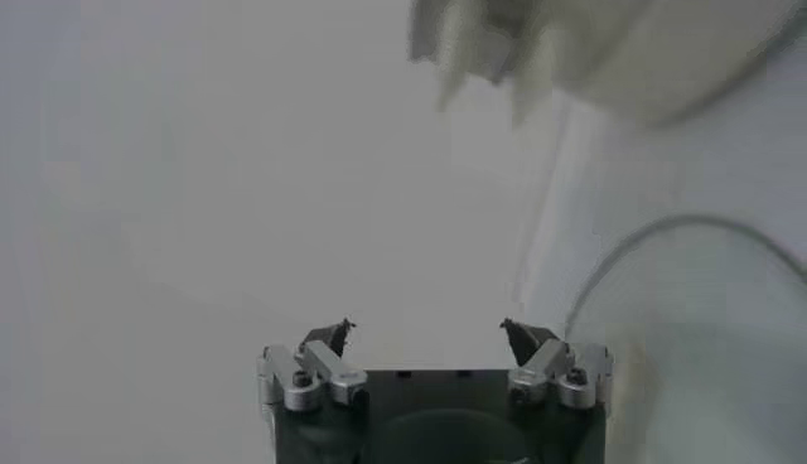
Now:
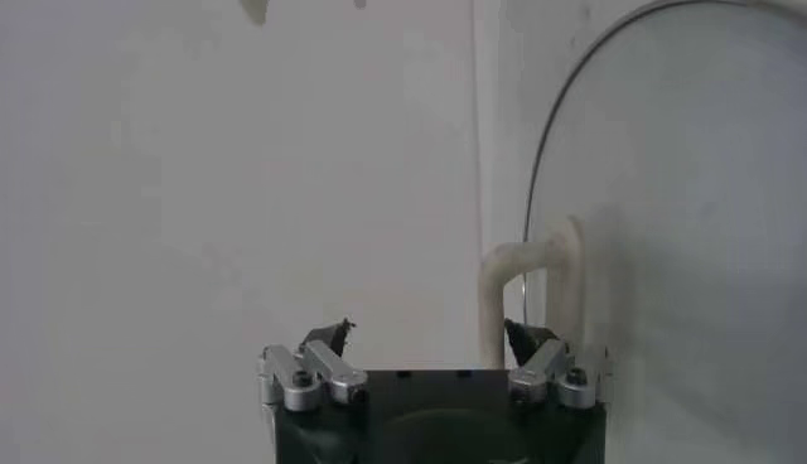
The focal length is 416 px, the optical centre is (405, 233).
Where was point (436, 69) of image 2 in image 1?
[522, 148]
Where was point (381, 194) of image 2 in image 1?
[443, 235]
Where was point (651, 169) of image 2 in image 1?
[693, 317]
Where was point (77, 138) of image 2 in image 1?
[215, 112]
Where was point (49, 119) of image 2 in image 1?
[199, 90]
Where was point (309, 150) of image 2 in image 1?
[397, 180]
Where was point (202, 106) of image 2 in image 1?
[323, 118]
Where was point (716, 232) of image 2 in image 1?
[727, 377]
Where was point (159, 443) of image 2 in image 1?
[189, 383]
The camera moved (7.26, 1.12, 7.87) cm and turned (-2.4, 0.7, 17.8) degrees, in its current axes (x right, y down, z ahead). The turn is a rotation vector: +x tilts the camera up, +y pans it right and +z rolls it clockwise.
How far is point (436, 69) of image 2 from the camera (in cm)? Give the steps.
Same point in image 1: (522, 148)
Lens distortion: small
Without the rotation = (522, 148) rotated by (2.4, -0.7, -17.8) degrees = (483, 99)
Shift in x = 483 - 436 = 47 px
Pixels from centre = 483 - 405 = 78 px
Depth = (focal length × move right - pixels from centre × move ahead) / shift = (416 × 7.26 - 78 × 7.87) / 47 = (3020.16 - 613.86) / 47 = 2406.3 / 47 = 51.2 cm
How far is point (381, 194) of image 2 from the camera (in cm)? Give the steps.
Same point in image 1: (443, 235)
Lens distortion: small
Without the rotation = (443, 235) rotated by (2.4, -0.7, -17.8) degrees = (434, 207)
Shift in x = 434 - 381 = 53 px
Pixels from centre = 434 - 405 = 29 px
Depth = (focal length × move right - pixels from centre × move ahead) / shift = (416 × 7.26 - 29 × 7.87) / 53 = (3020.16 - 228.23) / 53 = 2791.93 / 53 = 52.7 cm
